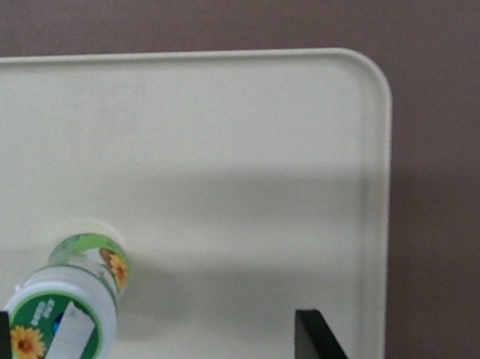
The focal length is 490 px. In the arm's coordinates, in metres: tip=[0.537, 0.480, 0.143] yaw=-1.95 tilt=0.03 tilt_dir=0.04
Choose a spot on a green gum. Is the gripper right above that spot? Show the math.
Green gum: at (68, 316)
Where the gripper would land: (174, 206)
Gap right in the image ≈ -0.048 m
Gap up in the image ≈ -0.034 m
Image right, in the arm's axes = (cos(yaw), sin(yaw)) = (cos(-1.95), sin(-1.95)) = (-0.370, -0.929)
Image up, in the arm's axes = (-sin(yaw), cos(yaw)) = (0.929, -0.370)
Move = gap right × image right + gap up × image up = -0.048 × (-0.370, -0.929) + (-0.034) × (0.929, -0.370) = (-0.014, 0.057) m
Target = tip + move = (0.537, 0.480) + (-0.014, 0.057) = (0.523, 0.537) m
Length of the move = √((-0.014)² + 0.057²) = 0.059 m
Lined up (within 0.02 m)? 0.059 ≥ 0.02, so no
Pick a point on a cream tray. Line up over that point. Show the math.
Cream tray: at (255, 134)
Where the gripper would land: (174, 206)
Gap right in the image ≈ 0.052 m
Gap up in the image ≈ 0.044 m
Image right, in the arm's axes = (cos(yaw), sin(yaw)) = (cos(-1.95), sin(-1.95)) = (-0.370, -0.929)
Image up, in the arm's axes = (-sin(yaw), cos(yaw)) = (0.929, -0.370)
Move = gap right × image right + gap up × image up = 0.052 × (-0.370, -0.929) + 0.044 × (0.929, -0.370) = (0.022, -0.065) m
Target = tip + move = (0.537, 0.480) + (0.022, -0.065) = (0.559, 0.415) m
Length of the move = √(0.022² + (-0.065)²) = 0.069 m
Lined up already (within 0.02 m)? 0.069 ≥ 0.02, so no
